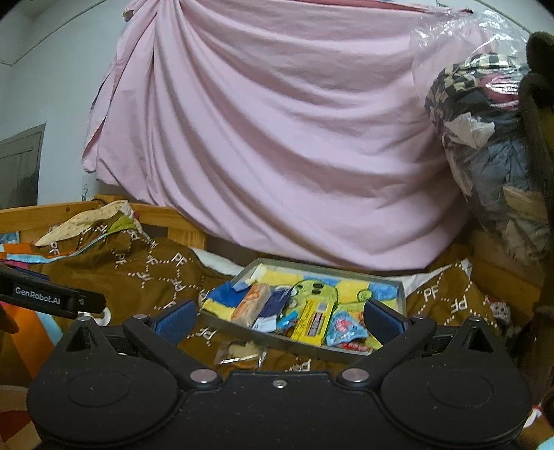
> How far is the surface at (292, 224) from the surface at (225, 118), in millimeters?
Roughly 341 millimeters
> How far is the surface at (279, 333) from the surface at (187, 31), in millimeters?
Roughly 902 millimeters
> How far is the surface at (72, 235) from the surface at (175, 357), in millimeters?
Roughly 618 millimeters
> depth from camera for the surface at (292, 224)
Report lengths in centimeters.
Roughly 60.8 centimeters
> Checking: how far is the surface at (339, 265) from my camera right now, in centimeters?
Roughly 61.3 centimeters
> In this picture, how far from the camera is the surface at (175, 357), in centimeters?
Roughly 6.2 centimeters
